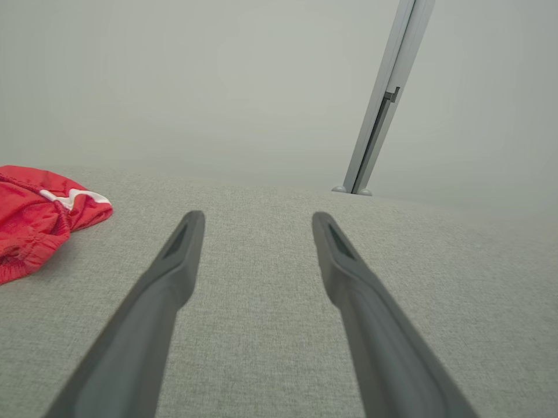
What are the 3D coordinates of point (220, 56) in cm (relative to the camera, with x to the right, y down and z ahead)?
(-12.6, -33.0, 59.2)

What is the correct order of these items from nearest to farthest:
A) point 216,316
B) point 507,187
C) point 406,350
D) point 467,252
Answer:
1. point 406,350
2. point 216,316
3. point 467,252
4. point 507,187

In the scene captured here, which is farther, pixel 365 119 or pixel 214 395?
pixel 365 119

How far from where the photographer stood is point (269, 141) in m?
0.694

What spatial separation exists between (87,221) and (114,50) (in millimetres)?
486

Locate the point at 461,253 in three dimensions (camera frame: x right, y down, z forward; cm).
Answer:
(21.9, 5.3, 34.7)

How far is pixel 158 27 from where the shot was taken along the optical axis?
22.01 inches

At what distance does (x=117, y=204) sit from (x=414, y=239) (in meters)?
0.366

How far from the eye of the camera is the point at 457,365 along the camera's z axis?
0.219 metres

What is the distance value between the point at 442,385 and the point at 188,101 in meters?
0.692

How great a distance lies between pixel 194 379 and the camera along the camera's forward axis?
183 millimetres

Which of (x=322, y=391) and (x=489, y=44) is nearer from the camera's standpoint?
(x=322, y=391)

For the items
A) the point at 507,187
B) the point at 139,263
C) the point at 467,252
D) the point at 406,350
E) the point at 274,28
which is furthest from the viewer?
the point at 507,187

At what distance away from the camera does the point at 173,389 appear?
0.575 ft

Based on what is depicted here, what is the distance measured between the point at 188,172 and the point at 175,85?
21.4cm

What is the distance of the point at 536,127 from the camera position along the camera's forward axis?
0.695 m

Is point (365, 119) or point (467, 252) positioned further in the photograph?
point (365, 119)

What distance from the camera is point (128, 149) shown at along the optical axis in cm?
69.6

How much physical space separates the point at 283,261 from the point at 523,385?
0.209m

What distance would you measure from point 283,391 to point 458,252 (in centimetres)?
27.6

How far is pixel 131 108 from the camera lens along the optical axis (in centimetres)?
64.4

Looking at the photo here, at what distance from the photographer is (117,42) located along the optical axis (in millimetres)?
569

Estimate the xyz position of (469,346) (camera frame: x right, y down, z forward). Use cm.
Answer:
(15.5, 11.2, 23.4)
